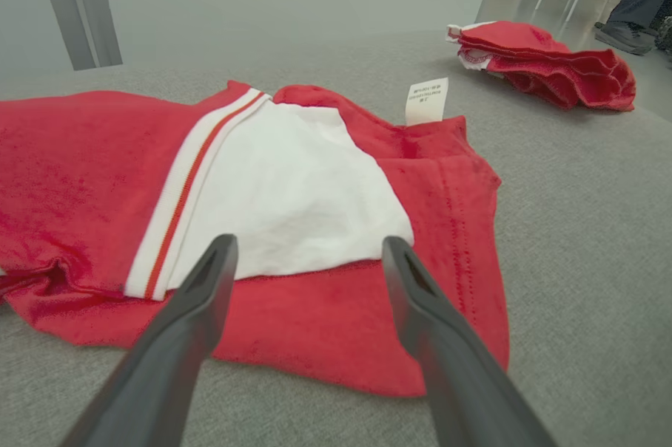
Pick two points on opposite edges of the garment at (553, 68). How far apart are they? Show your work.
Real size ~ 20.5 cm
Edge pixels: (447, 35), (635, 94)
Size in the image = sqrt((635 - 447)**2 + (94 - 35)**2) = 197 px
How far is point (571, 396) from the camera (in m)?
0.160
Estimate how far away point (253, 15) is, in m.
0.679
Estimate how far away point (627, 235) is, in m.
0.238
